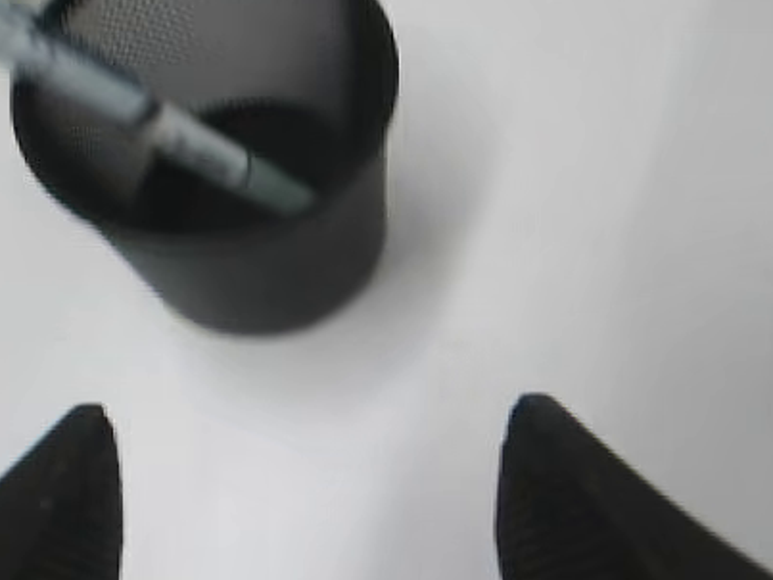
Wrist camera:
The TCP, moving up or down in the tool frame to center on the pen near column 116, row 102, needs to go 2 centimeters up.
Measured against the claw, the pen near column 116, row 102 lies left.
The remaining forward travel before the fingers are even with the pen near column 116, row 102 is 12 centimeters.
